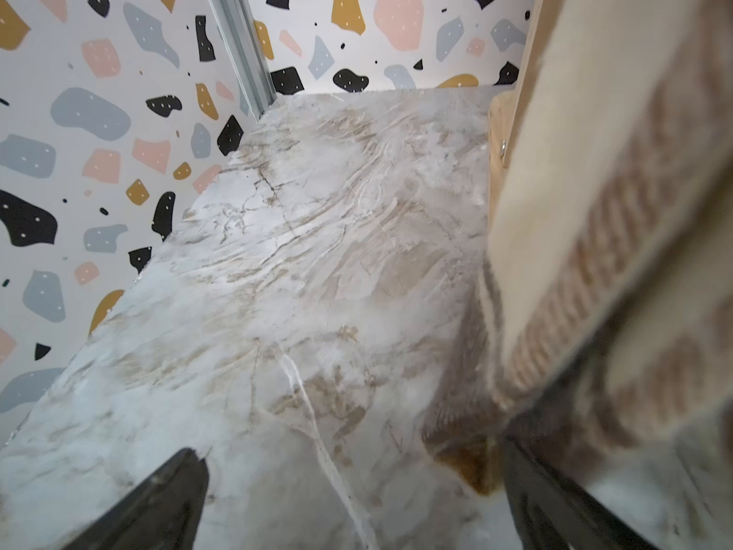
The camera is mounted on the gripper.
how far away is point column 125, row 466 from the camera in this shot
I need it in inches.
6.0 in.
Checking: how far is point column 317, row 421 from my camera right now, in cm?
15.7 cm.
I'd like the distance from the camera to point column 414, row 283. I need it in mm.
203 mm.
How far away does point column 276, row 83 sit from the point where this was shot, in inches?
16.9 in.
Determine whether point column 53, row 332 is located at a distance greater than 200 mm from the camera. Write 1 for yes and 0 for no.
1
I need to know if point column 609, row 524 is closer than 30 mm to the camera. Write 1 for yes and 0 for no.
0
